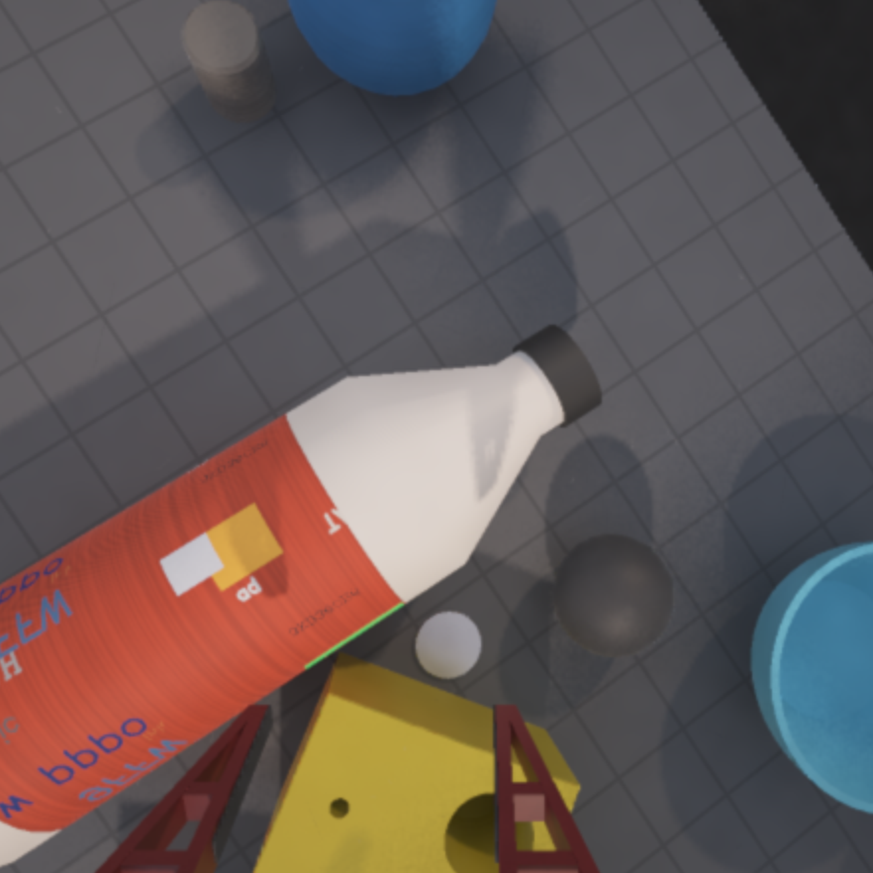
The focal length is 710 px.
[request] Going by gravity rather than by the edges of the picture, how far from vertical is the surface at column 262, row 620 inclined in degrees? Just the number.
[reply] 68
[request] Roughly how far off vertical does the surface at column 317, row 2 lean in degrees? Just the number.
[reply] 26
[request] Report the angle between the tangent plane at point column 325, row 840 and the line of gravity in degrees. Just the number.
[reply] 90
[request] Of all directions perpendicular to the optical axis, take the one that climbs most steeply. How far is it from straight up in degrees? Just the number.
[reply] 85
